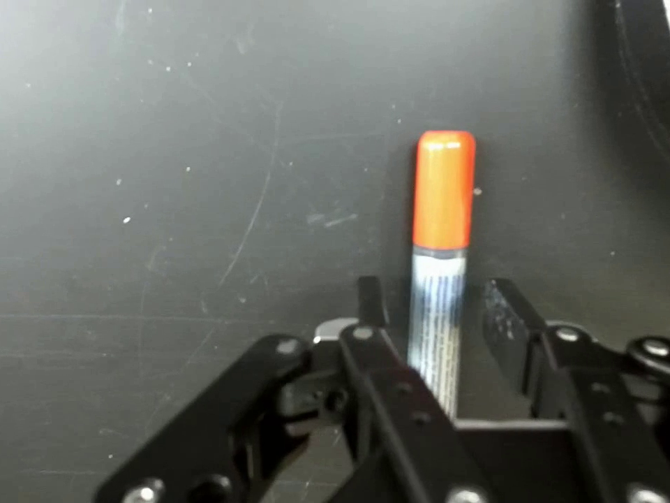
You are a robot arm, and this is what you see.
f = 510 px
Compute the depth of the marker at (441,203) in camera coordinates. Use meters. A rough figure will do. I'd say 0.16 m.
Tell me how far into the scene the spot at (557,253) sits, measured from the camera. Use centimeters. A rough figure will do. It's roughly 18 cm from the lens.
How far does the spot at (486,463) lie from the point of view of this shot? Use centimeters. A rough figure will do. About 9 cm.
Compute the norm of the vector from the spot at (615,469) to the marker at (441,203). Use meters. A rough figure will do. They're about 0.10 m apart.
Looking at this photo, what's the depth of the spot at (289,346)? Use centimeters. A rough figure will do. Close to 12 cm.
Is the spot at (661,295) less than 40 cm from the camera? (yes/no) Yes
